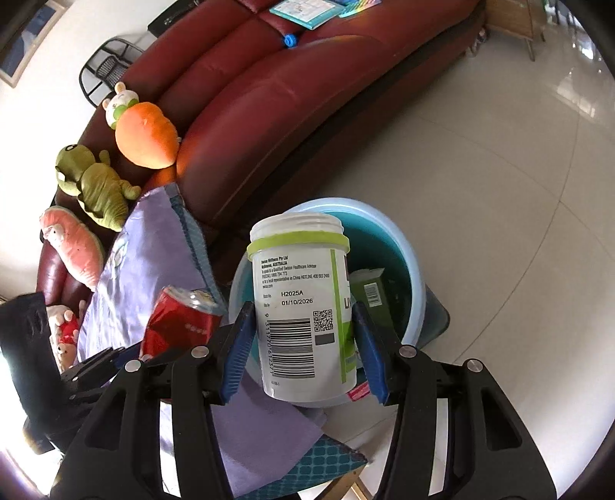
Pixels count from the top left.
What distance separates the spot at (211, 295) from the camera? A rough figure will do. Approximately 36 centimeters
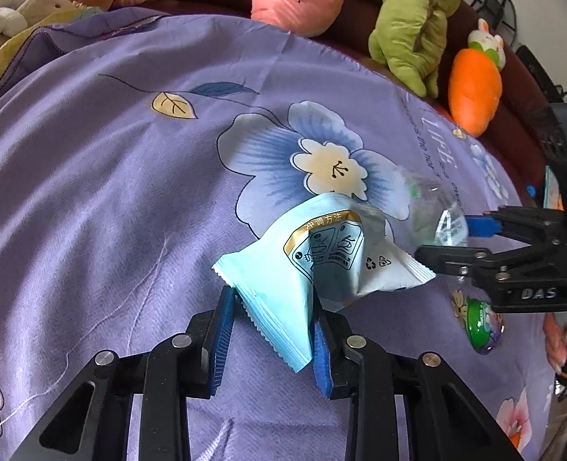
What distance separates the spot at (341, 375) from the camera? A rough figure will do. Approximately 7 centimeters
